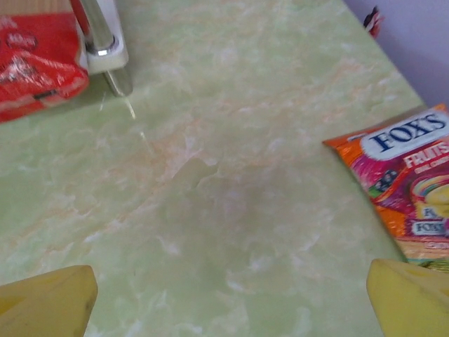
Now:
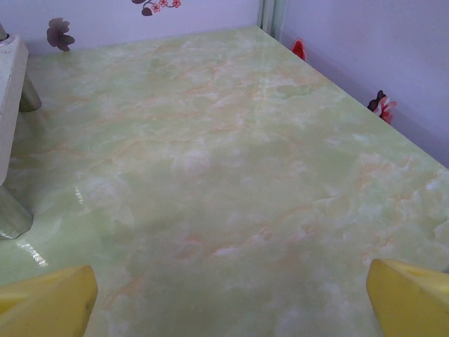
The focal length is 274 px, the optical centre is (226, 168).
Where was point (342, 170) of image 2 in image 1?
[325, 68]
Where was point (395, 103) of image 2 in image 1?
[383, 18]
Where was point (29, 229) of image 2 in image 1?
[131, 92]
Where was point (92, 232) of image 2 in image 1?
[169, 95]
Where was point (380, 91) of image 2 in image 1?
[375, 7]
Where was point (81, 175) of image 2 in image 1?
[154, 61]
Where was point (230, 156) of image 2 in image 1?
[251, 54]
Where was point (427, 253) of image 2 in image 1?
[362, 118]
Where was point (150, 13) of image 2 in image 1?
out of view
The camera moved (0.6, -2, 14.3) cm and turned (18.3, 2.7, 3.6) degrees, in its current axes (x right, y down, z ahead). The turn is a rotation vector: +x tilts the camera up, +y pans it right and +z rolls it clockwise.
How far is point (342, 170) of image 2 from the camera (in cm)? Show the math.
Same point in image 1: (325, 68)
Lens distortion: small
Without the rotation = (325, 68) rotated by (-18.3, -2.7, -3.6) degrees = (302, 155)
Parallax in x = 302 - 342 = -40 px
Pixels from centre = 302 - 226 = 76 px
Depth = (focal length × move right - pixels from centre × move ahead) / parallax = (274 × 0.6 - 76 × 14.3) / (-40) = (164.4 - 1086.8) / (-40) = -922.4 / (-40) = 23.1 cm
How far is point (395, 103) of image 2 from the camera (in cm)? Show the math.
Same point in image 1: (383, 18)
Lens distortion: small
Without the rotation = (383, 18) rotated by (-18.3, -2.7, -3.6) degrees = (344, 112)
Parallax in x = 344 - 395 = -51 px
Pixels from centre = 344 - 226 = 118 px
Depth = (focal length × move right - pixels from centre × move ahead) / parallax = (274 × 0.6 - 118 × 14.3) / (-51) = (164.4 - 1687.4) / (-51) = -1523 / (-51) = 29.9 cm
